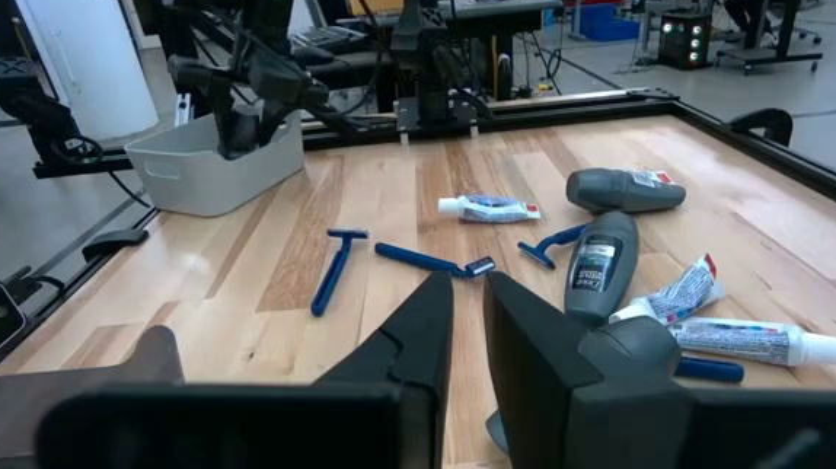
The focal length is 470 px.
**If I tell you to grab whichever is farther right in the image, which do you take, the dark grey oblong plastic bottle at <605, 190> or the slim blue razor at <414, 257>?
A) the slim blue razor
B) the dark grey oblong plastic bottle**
B) the dark grey oblong plastic bottle

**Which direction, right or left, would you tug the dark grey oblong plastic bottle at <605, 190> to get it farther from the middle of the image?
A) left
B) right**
B) right

